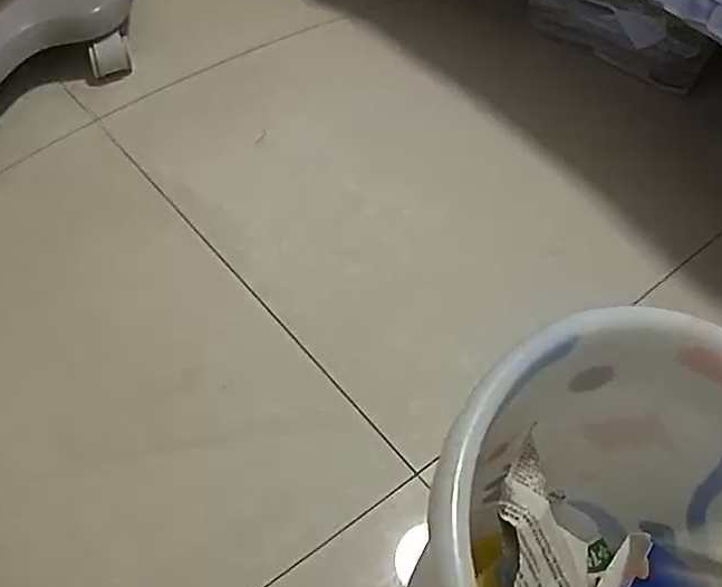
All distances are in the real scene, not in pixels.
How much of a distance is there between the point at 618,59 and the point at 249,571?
2.758 feet

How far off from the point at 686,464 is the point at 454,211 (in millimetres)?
451

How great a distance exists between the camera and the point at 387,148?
0.78 m

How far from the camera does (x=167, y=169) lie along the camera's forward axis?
29.35 inches

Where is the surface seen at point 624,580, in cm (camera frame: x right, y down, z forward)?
(12.6, 13.1, 28.7)

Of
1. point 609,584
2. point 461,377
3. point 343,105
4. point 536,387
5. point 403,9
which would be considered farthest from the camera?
point 403,9

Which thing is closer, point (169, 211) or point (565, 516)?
point (565, 516)

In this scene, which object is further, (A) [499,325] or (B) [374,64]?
(B) [374,64]

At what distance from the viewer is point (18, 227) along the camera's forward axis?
691 millimetres

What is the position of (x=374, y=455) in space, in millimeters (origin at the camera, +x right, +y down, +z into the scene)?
(11, 131, 545)

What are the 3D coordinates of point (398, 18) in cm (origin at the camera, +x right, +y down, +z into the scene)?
(5.5, -41.3, 96.7)

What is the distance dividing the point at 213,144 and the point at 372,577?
514 mm

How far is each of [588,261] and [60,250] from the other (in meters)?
0.55

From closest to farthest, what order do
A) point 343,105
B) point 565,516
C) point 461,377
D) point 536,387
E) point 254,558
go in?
point 536,387 < point 565,516 < point 254,558 < point 461,377 < point 343,105

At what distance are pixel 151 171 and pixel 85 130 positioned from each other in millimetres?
134

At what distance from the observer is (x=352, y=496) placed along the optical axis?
523 millimetres

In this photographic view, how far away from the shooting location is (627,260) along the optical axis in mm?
697

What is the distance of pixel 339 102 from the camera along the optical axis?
2.721ft

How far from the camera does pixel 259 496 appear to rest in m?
0.52

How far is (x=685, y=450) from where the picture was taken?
0.985ft

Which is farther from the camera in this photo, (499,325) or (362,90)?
(362,90)

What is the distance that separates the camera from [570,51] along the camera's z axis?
0.95 m

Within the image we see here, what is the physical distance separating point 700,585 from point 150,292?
0.53 m
